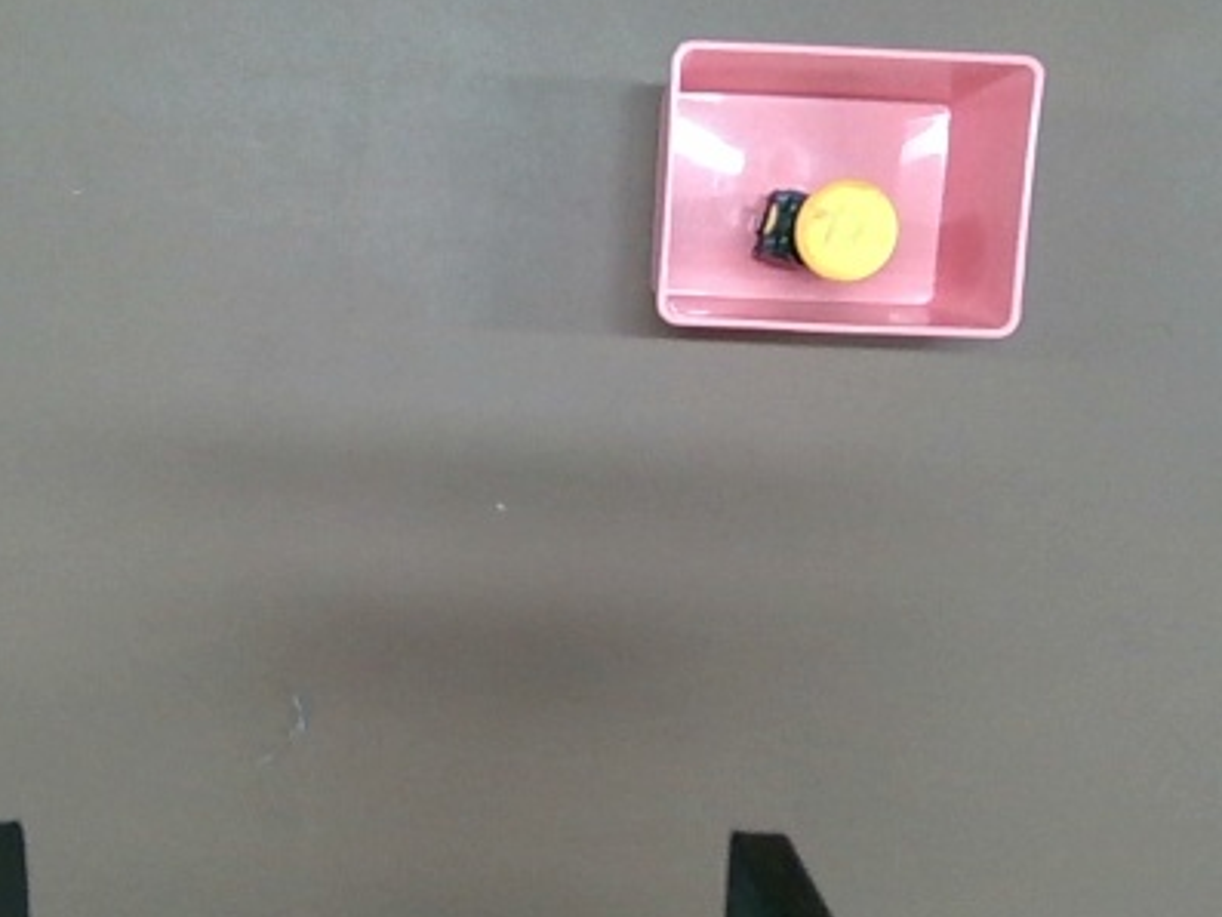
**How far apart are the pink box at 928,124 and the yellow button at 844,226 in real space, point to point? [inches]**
about 4.5 in

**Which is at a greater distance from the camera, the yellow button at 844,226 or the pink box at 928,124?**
the pink box

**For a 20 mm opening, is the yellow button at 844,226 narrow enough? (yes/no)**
no

